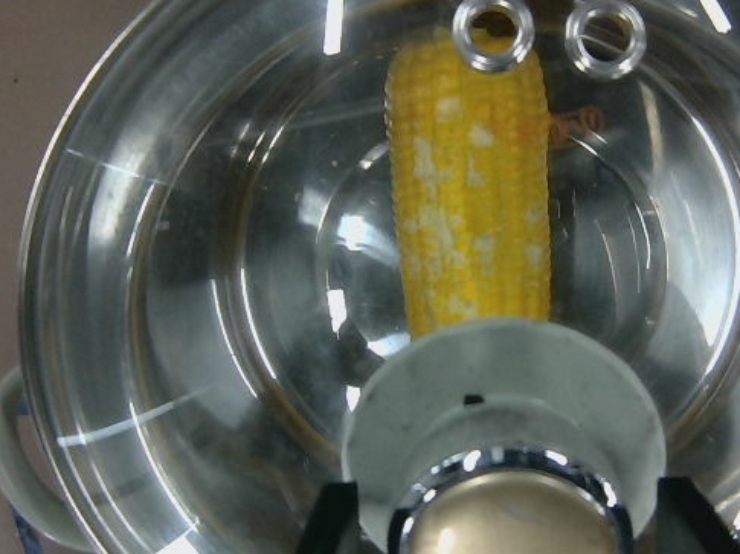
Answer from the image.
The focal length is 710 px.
Input: How far laterally do the gripper fingers have to travel to be aligned with the corn near (469, 130)? Tell me briefly.
Output: Roughly 7 millimeters left for the corn near (469, 130).
Input: How far does the TCP still need to travel forward to reach the level of the corn near (469, 130)? Tell me briefly.
Output: Approx. 52 millimeters.
